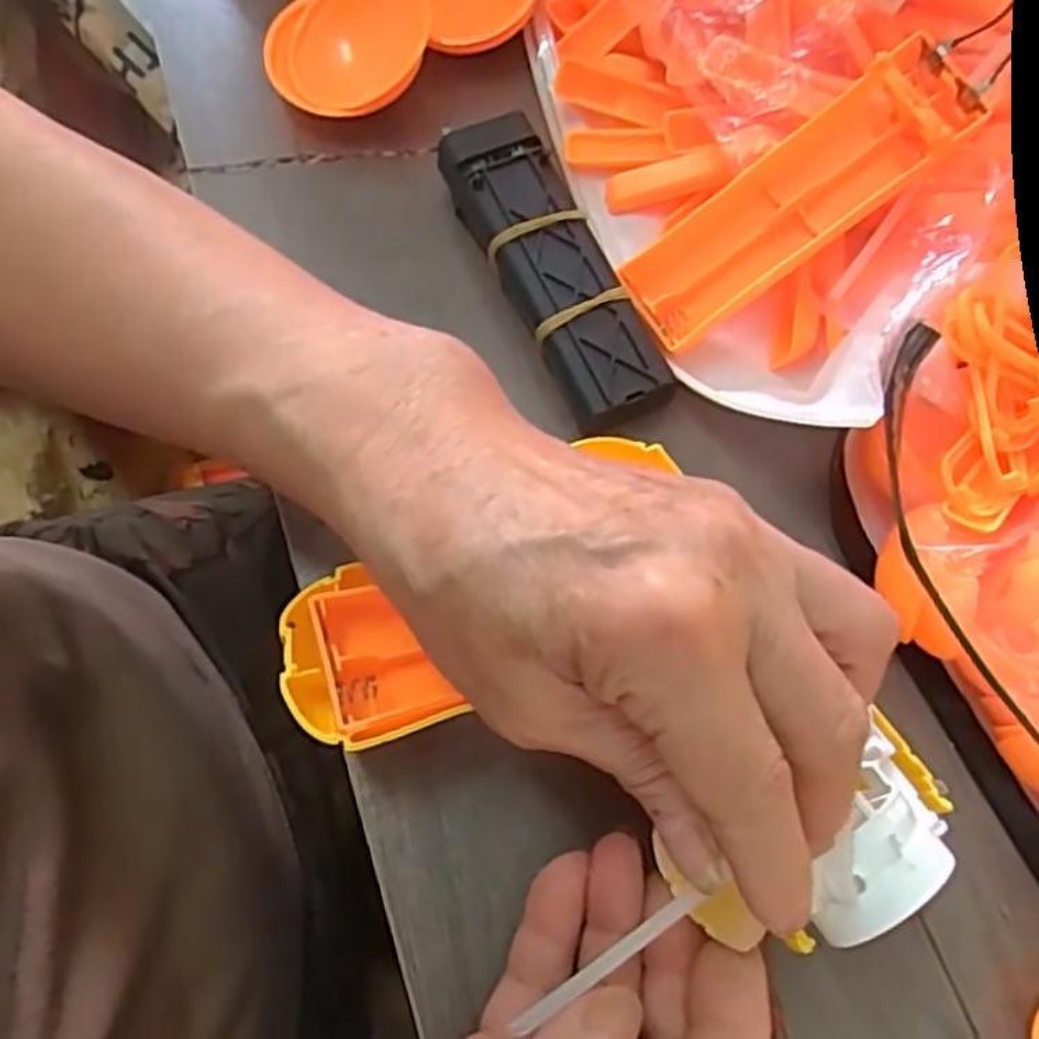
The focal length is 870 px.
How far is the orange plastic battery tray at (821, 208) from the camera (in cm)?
27.2
